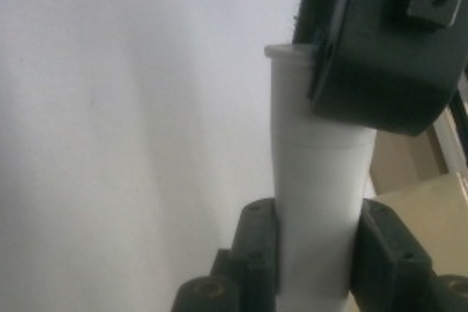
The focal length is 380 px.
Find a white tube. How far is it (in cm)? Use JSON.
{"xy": [320, 147], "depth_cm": 7.7}
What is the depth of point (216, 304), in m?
0.064
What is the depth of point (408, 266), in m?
0.072
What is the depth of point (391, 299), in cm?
7.4
